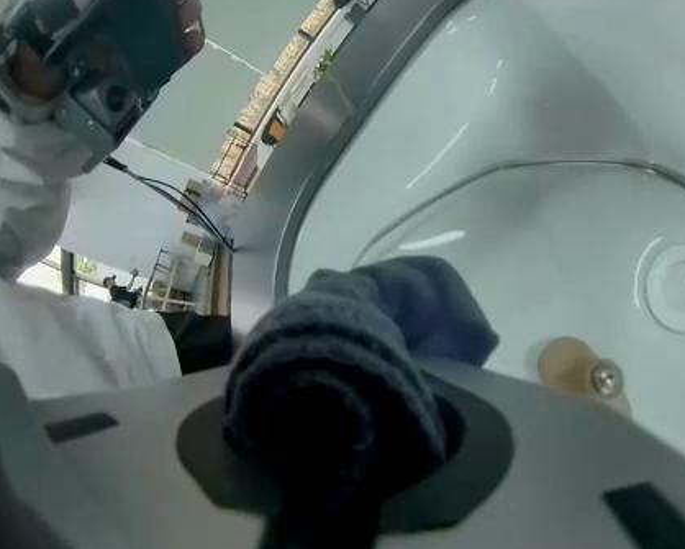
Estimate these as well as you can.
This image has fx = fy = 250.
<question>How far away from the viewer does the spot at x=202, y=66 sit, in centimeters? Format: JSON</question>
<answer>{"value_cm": 224.2}</answer>
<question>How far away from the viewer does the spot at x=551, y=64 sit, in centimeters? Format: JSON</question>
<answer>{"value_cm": 10.5}</answer>
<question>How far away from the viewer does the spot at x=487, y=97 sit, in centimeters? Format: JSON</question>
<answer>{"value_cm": 14.6}</answer>
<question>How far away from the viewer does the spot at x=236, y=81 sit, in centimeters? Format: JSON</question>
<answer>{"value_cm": 251.9}</answer>
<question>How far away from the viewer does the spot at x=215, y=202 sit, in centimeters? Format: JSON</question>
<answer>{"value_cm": 312.8}</answer>
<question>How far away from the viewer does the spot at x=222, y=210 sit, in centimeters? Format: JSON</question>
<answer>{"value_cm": 307.5}</answer>
